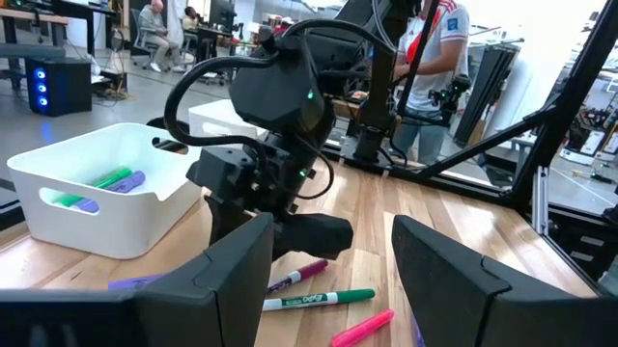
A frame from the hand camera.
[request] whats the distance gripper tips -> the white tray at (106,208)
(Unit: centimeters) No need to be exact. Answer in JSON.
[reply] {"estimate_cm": 27}
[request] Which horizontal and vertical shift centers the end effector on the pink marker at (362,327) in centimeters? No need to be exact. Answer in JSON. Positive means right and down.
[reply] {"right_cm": 4, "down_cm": 18}
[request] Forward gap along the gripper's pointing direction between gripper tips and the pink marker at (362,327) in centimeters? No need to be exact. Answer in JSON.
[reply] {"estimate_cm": 13}
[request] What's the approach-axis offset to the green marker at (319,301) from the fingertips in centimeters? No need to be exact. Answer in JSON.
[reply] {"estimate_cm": 16}
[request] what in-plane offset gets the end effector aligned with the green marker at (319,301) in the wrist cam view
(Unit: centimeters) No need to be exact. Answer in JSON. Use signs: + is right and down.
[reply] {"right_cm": 0, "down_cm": 17}
